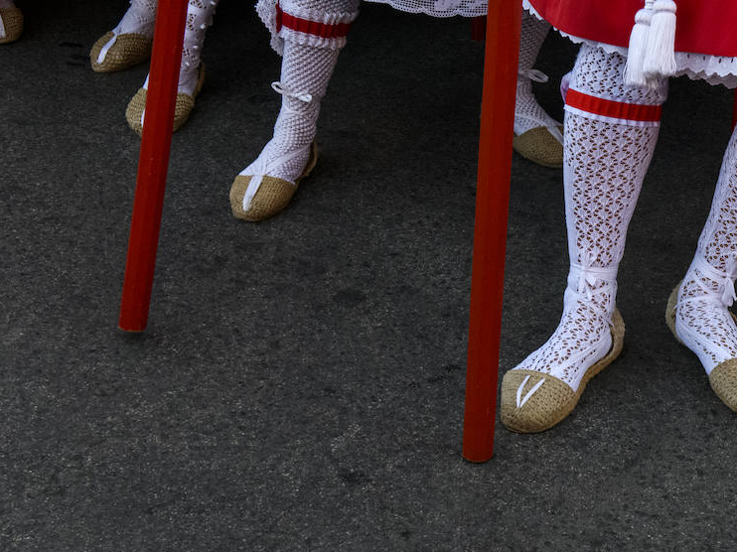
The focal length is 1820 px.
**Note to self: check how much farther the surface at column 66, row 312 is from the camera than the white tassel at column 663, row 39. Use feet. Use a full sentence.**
The additional distance from the camera to the surface at column 66, row 312, beyond the white tassel at column 663, row 39, is 1.6 ft.

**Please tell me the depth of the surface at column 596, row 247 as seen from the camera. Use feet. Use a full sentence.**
The camera depth at the surface at column 596, row 247 is 7.9 ft.

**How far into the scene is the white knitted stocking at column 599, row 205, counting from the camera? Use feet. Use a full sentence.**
Looking through the camera, the white knitted stocking at column 599, row 205 is about 7.7 ft away.

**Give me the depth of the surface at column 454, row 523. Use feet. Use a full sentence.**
The camera is separated from the surface at column 454, row 523 by 7.2 ft.

